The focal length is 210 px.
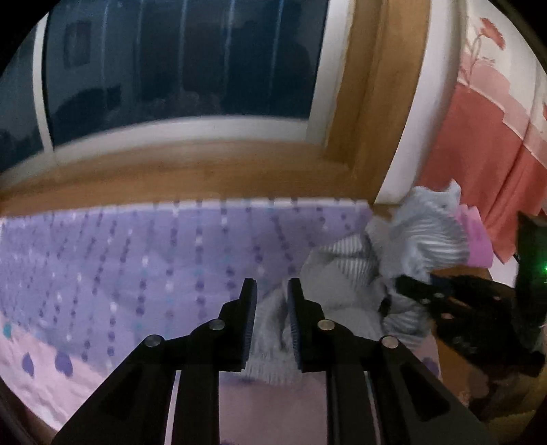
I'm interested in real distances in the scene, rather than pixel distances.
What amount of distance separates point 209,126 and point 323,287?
0.348 meters

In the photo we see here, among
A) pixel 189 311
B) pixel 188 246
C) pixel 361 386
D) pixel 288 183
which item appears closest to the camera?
pixel 361 386

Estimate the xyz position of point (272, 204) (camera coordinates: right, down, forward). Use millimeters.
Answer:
(-1, -46, 366)

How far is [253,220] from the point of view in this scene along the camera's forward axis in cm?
33.4

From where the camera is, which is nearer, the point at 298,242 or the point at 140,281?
the point at 140,281

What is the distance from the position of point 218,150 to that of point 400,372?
37.3cm

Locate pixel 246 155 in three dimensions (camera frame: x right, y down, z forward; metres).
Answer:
(-0.043, -0.123, 0.331)

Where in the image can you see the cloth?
(424, 235)

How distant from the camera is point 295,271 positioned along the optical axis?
0.277m

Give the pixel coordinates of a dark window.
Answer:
[185, 61]

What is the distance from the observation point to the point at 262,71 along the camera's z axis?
0.993 feet

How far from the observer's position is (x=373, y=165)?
354mm

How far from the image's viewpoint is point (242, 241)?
305 millimetres

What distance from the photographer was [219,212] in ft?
1.114

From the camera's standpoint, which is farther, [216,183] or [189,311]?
[216,183]

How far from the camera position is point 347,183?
0.378 meters

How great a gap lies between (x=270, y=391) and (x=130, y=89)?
522 millimetres

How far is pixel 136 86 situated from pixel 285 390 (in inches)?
20.65

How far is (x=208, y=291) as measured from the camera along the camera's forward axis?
9.58 inches

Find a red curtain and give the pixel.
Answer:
(486, 153)
